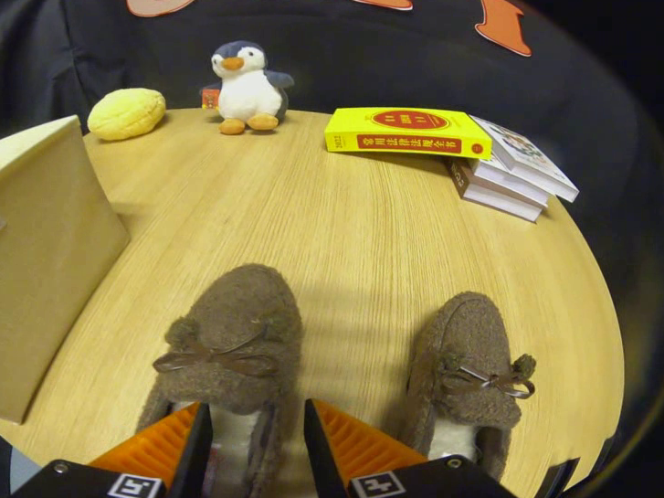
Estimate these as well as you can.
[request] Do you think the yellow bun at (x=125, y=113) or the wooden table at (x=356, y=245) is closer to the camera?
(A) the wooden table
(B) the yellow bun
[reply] (A) the wooden table
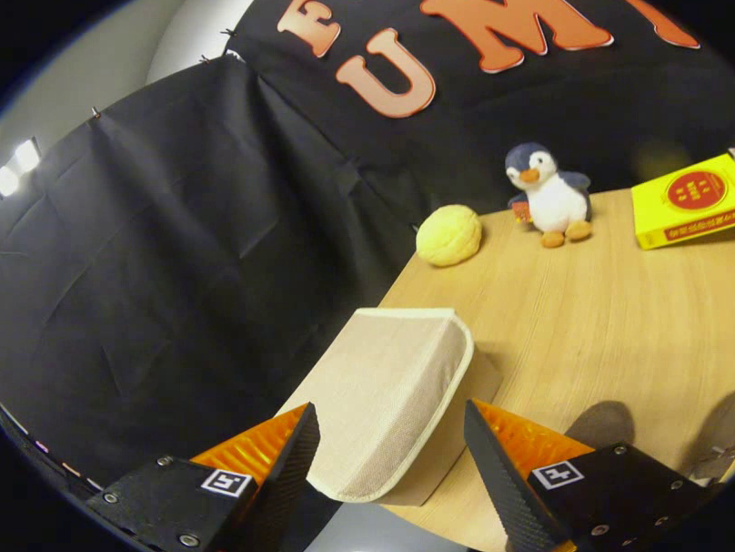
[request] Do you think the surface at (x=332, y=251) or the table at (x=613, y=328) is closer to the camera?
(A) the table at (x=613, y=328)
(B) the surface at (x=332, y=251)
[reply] (A) the table at (x=613, y=328)
